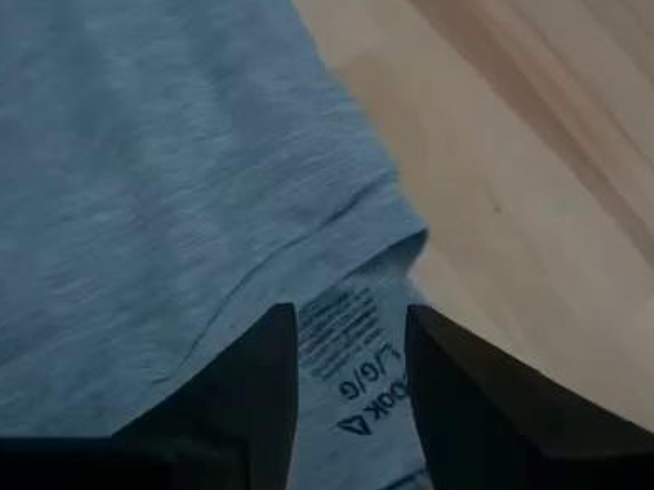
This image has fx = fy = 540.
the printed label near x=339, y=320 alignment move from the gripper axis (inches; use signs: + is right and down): [0.1, 1.4]
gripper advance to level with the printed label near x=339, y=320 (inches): 2.5
